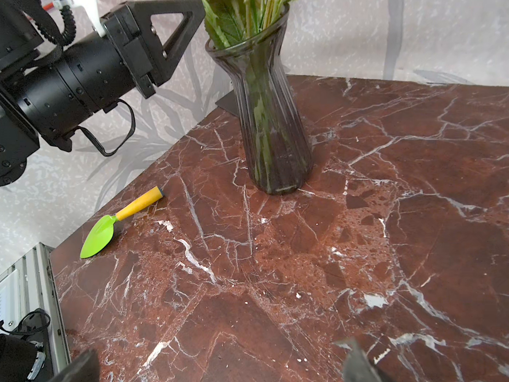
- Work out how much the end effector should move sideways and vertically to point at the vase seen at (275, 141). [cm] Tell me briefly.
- It needs 7.5 centimeters to the right and 2.5 centimeters up.
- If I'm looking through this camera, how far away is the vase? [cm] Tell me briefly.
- Roughly 34.6 centimeters from the viewpoint.
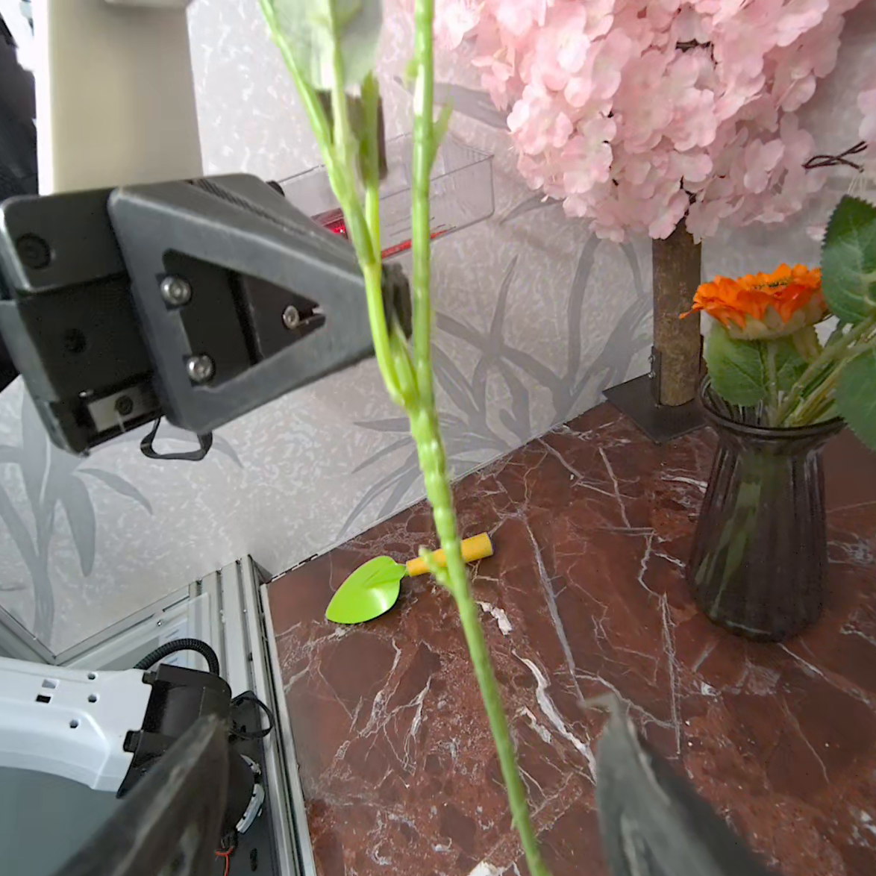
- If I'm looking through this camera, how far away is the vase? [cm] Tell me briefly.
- Roughly 38.3 centimeters from the viewpoint.
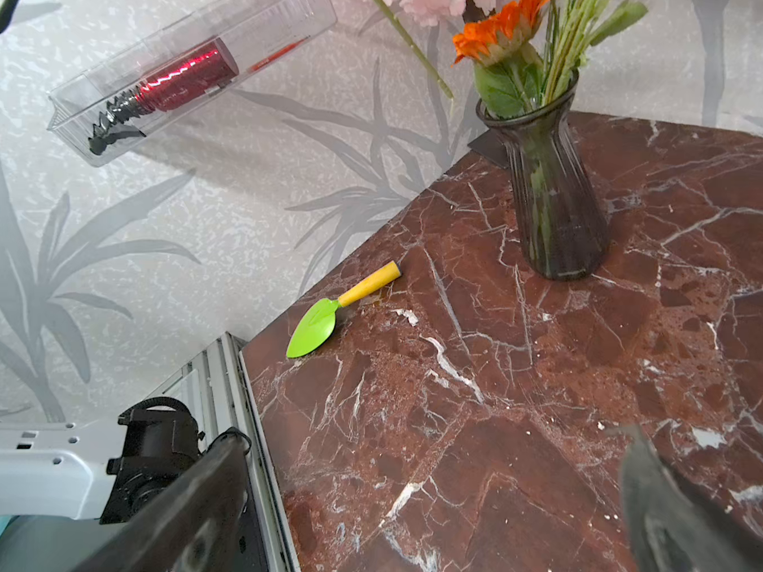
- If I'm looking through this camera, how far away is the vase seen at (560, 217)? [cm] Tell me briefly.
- Roughly 41.4 centimeters from the viewpoint.
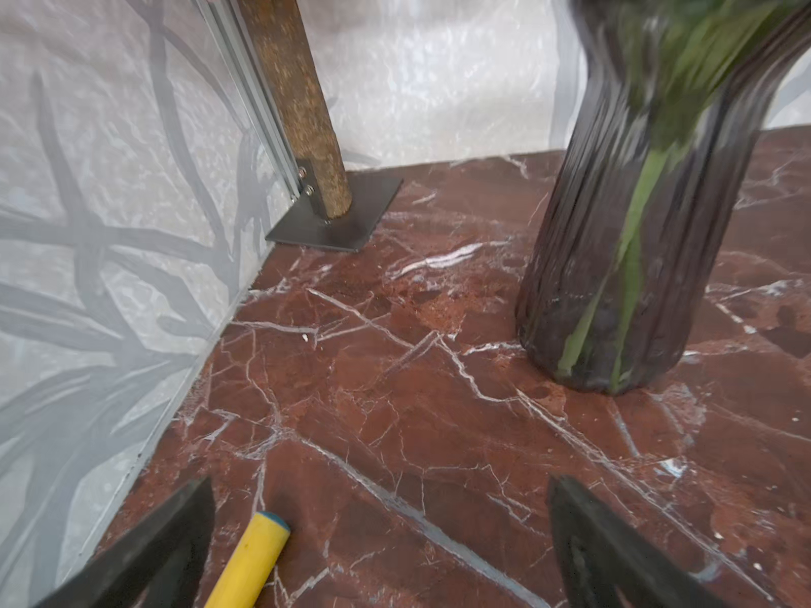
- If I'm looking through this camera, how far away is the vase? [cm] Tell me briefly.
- Roughly 10.9 centimeters from the viewpoint.
